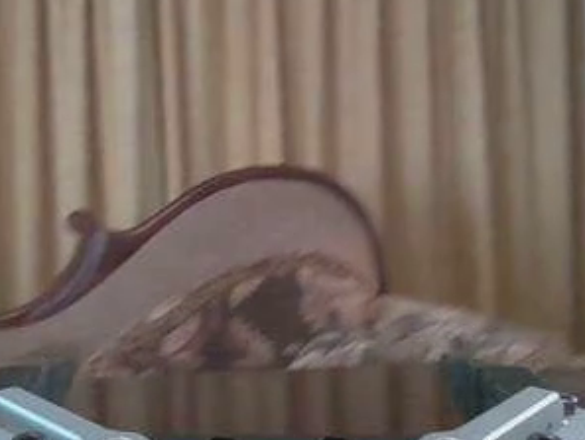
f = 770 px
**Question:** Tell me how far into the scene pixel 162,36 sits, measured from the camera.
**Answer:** 2501 mm

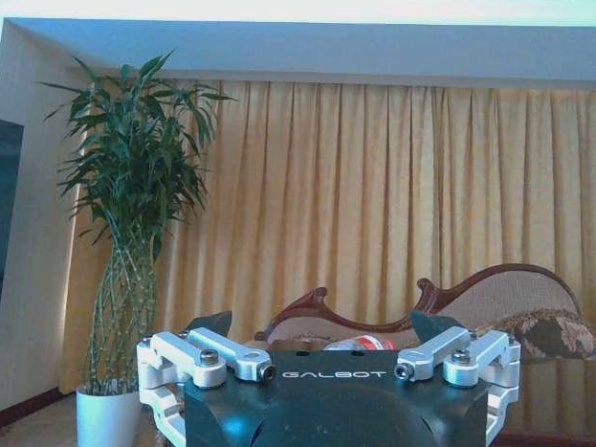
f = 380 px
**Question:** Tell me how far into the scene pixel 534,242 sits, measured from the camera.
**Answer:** 2514 mm

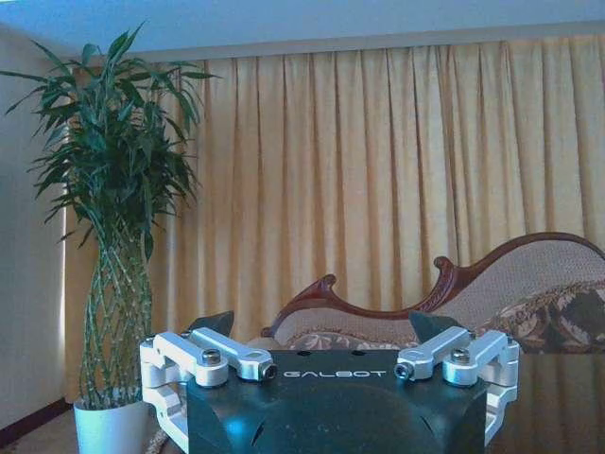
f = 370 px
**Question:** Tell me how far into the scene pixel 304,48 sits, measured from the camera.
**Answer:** 2392 mm

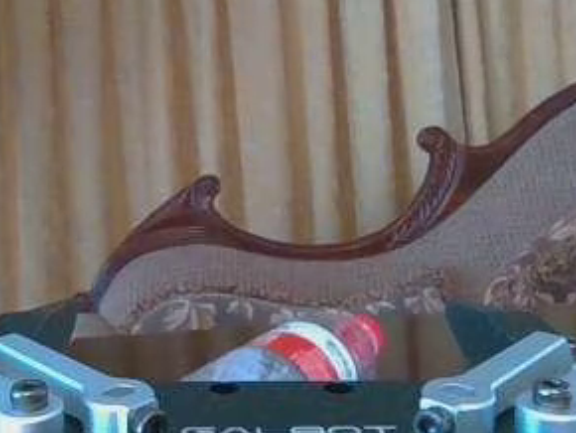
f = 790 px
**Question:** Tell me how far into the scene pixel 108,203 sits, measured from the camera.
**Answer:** 2365 mm

